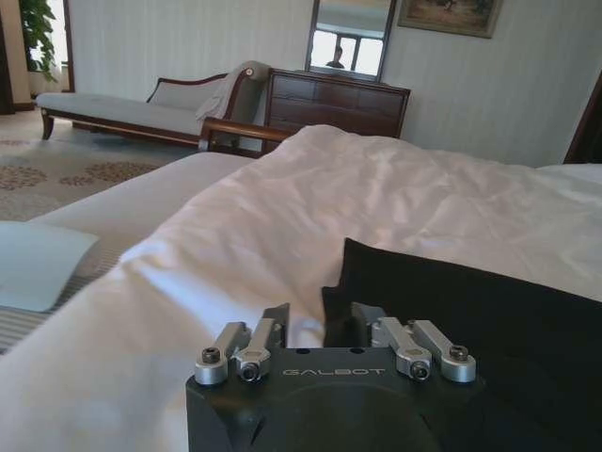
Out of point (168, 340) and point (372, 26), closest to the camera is point (168, 340).
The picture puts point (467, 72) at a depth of 3.27 meters.
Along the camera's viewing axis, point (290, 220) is 0.49 meters out.
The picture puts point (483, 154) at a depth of 3.49 meters.
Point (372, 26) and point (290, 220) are 3.33 meters apart.
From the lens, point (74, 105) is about 3.07 meters away.
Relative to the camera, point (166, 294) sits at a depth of 0.28 meters.
